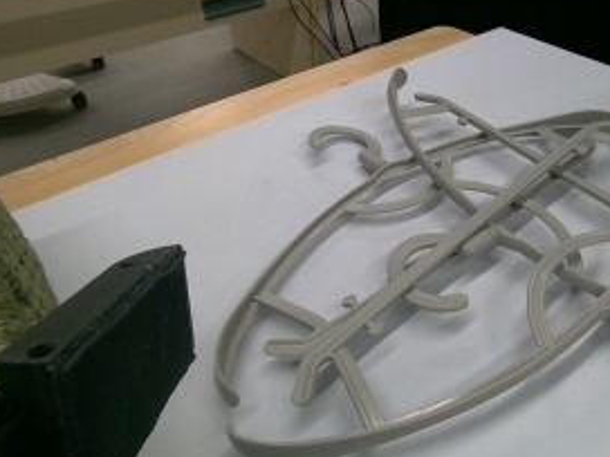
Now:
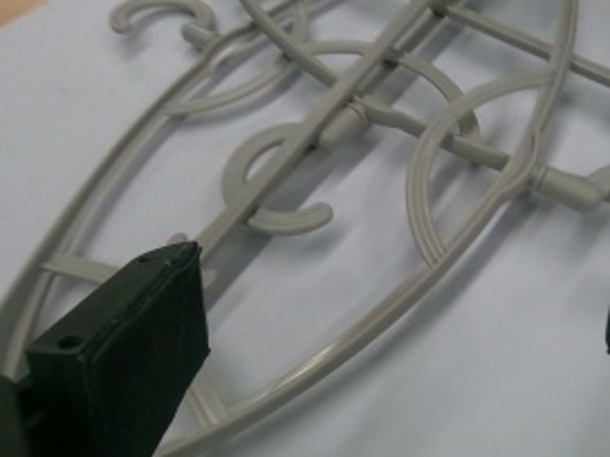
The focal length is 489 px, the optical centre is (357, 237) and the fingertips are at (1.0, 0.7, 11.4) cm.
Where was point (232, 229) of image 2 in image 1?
[394, 299]
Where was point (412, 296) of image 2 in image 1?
[525, 372]
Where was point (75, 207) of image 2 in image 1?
[278, 262]
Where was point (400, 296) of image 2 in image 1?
[517, 369]
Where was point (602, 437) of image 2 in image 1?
out of view
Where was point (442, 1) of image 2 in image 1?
[558, 167]
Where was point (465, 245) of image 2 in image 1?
[567, 344]
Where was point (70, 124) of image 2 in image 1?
[270, 204]
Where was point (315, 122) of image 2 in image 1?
[460, 236]
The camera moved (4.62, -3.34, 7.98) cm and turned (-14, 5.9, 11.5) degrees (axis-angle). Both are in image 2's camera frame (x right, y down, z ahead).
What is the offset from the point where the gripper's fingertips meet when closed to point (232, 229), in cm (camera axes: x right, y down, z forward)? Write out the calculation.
Same point in image 1: (394, 299)
Lens distortion: small
Corrected for the turn = (394, 299) rotated by (14, -5.9, -11.5) degrees = (343, 176)
Parallax in x = 343 − 232 = 111 px
Pixels from centre = 343 − 357 = -14 px
Depth = (focal length × move right − pixels from centre × move ahead) / parallax = (489 × 4.62 − (-14) × 7.98) / 111 = (2259.18 − (-111.72)) / 111 = 2370.9 / 111 = 21.4 cm
Right of the camera = (x − centre x) × depth / focal length = (232 − 357) × 21.4 / 489 = -5.5 cm
Down from the camera = (y − centre y) × depth / focal length = (229 − 237) × 21.4 / 489 = -0.4 cm
From the fingertips = (right, down, depth) − fingertips = (-5.5, -0.4, 21.4) − (1.0, 0.7, 11.4) = (-6.5, -1.1, 10.0) cm
Between the fingers? no
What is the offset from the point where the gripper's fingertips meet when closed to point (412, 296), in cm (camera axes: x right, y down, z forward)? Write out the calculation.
Same point in image 1: (525, 372)
Lens distortion: small
Corrected for the turn = (525, 372) rotated by (14, -5.9, -11.5) degrees = (477, 219)
Parallax in y = 219 − 296 = -77 px
Pixels from centre = 219 − 237 = -18 px
Depth = (focal length × move down − pixels from centre × move ahead) / parallax = (489 × (-3.34) − (-18) × 7.98) / (-77) = (-1633.26 − (-143.64)) / (-77) = -1489.62 / (-77) = 19.3 cm
Right of the camera = (x − centre x) × depth / focal length = (412 − 357) × 19.3 / 489 = 2.2 cm
Down from the camera = (y − centre y) × depth / focal length = (296 − 237) × 19.3 / 489 = 2.3 cm
From the fingertips = (right, down, depth) − fingertips = (2.2, 2.3, 19.3) − (1.0, 0.7, 11.4) = (1.2, 1.6, 7.9) cm
Between the fingers? no
